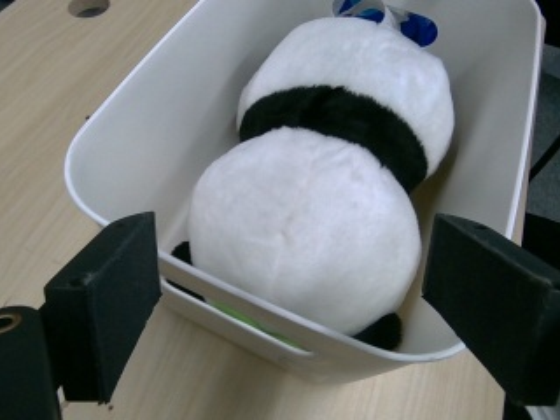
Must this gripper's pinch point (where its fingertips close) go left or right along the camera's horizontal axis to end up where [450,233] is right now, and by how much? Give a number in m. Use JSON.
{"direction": "right", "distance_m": 0.037}

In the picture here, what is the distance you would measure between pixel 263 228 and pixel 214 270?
0.115 ft

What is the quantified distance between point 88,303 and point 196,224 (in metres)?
0.141

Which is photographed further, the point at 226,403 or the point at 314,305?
the point at 226,403

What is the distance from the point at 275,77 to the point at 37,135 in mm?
246

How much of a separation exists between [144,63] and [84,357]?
6.76 inches

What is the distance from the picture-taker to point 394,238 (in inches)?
7.56

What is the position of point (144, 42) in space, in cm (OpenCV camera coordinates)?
(-15.3, -18.8, 41.8)

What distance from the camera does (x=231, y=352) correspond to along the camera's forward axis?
0.262 metres

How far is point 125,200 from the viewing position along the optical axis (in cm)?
21.6

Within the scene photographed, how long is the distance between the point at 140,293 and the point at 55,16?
48.5 centimetres

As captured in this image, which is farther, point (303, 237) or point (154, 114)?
point (154, 114)

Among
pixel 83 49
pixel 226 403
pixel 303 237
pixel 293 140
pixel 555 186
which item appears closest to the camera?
pixel 303 237

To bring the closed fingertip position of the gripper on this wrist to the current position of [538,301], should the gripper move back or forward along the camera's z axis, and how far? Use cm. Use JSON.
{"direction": "back", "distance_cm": 4.5}

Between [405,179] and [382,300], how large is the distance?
0.259 feet

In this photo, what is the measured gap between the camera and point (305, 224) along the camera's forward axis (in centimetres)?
18.2

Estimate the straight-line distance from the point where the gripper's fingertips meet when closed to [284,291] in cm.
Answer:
7.1

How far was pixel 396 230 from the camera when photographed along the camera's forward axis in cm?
19.4

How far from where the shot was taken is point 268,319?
0.477ft

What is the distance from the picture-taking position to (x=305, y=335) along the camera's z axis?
14.0 cm

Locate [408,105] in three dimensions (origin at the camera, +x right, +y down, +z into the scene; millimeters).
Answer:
(75, -61, 226)

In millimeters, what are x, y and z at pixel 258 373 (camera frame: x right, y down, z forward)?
(-15, 111, 257)

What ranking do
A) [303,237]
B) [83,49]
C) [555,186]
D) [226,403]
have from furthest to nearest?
[555,186], [83,49], [226,403], [303,237]

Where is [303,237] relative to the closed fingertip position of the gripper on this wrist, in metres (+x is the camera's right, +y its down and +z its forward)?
(0.008, 0.005, 0.066)

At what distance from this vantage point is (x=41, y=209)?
30.5 centimetres

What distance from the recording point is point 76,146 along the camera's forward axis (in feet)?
0.523

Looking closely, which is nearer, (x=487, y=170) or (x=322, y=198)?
(x=322, y=198)
